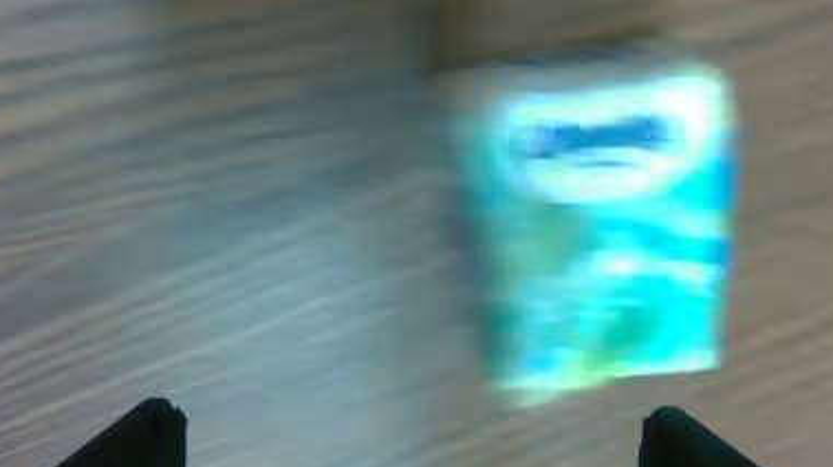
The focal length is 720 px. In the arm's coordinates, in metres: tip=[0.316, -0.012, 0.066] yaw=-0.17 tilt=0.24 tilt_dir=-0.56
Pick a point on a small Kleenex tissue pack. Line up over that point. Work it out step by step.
Small Kleenex tissue pack: at (593, 126)
Spot straight below the gripper: (360, 177)
Offset right in the image ≈ 0.047 m
Offset up in the image ≈ 0.014 m
Image right, in the arm's axes = (cos(yaw), sin(yaw)) = (cos(-0.17), sin(-0.17)) = (0.986, -0.169)
Image up, in the arm's axes = (-sin(yaw), cos(yaw)) = (0.169, 0.986)
Move = offset right × image right + offset up × image up = 0.047 × (0.986, -0.169) + 0.014 × (0.169, 0.986) = (0.049, 0.006) m
Goal = tip + move = (0.316, -0.012) + (0.049, 0.006) = (0.365, -0.006) m
Distance to move = √(0.049² + 0.006²) = 0.049 m
Already lined up (within 0.02 m)? 0.049 ≥ 0.02, so no
